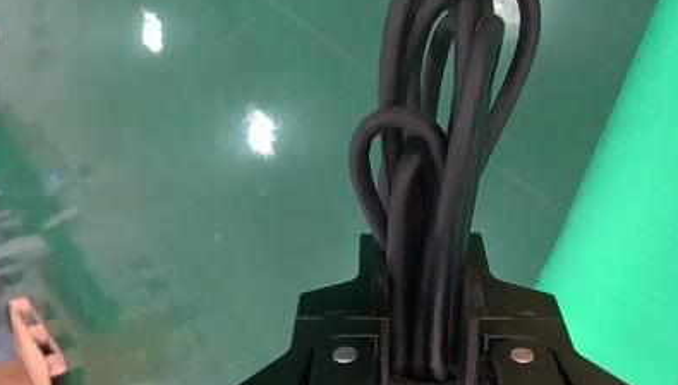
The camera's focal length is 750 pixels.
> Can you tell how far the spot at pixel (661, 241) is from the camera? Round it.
About 41 centimetres.
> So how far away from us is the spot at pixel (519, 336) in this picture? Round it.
Roughly 13 centimetres from the viewpoint.
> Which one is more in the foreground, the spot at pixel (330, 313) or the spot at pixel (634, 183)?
The spot at pixel (330, 313) is nearer.
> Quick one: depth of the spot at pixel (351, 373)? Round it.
It's about 12 centimetres away.
